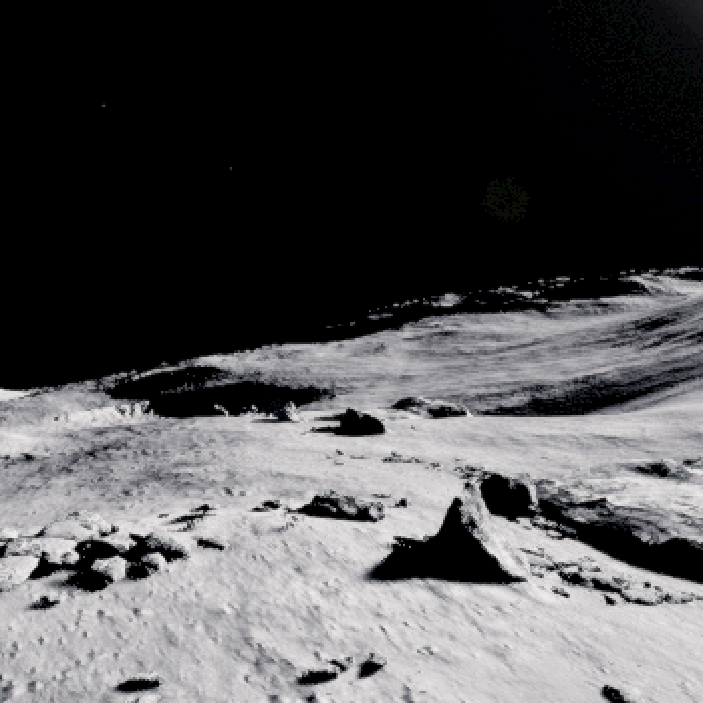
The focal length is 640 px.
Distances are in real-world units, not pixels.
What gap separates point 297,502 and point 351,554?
10795 millimetres

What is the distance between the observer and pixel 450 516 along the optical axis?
23.7m

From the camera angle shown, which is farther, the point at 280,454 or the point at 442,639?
the point at 280,454

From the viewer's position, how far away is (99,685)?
14.6 m

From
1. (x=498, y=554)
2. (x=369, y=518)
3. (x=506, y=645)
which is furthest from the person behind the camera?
(x=369, y=518)

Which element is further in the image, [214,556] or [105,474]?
[105,474]

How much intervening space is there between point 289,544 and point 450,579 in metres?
5.71

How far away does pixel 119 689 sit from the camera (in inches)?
573

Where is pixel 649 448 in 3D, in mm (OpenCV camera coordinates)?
(28279, 9317, 59389)

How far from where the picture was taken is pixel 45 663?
15139 millimetres

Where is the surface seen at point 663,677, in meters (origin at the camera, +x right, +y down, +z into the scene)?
(8.05, 8.38, 16.55)

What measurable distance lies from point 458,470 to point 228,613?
33.5 m

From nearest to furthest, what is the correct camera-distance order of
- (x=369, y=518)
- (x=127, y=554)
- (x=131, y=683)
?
(x=131, y=683)
(x=127, y=554)
(x=369, y=518)

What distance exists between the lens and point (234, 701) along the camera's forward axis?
47.3 feet

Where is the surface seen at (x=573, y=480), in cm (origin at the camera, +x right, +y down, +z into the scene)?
(1624, 947, 4636)

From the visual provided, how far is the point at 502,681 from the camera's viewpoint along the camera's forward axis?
621 inches

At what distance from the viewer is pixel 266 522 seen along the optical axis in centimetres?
2589

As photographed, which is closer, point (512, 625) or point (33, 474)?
point (512, 625)

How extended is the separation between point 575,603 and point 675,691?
565cm

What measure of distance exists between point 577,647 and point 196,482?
2936cm

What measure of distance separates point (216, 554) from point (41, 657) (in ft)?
23.4

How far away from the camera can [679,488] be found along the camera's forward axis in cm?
4062

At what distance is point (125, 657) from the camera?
15.7m
